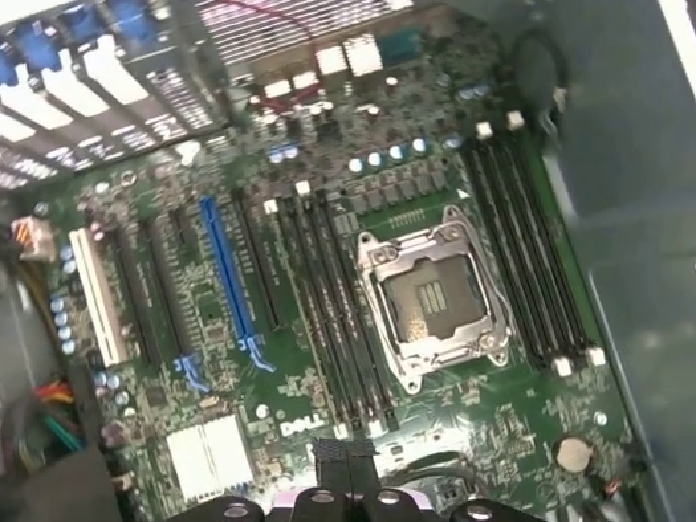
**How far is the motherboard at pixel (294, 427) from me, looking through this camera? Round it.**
About 32 centimeters

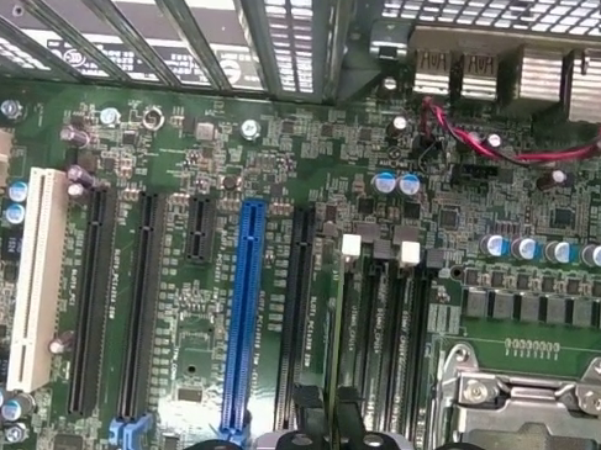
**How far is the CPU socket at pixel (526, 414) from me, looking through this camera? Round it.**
About 19 centimeters

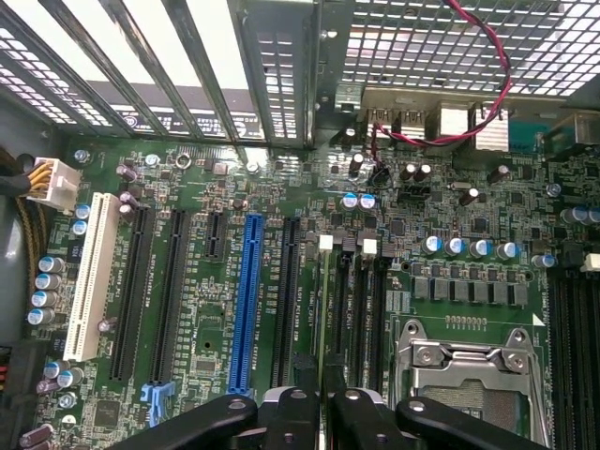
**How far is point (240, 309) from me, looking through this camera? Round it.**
About 19 centimeters

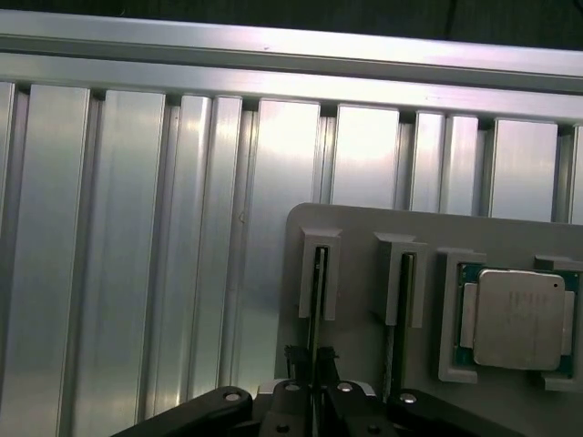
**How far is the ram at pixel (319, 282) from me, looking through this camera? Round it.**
About 15 centimeters

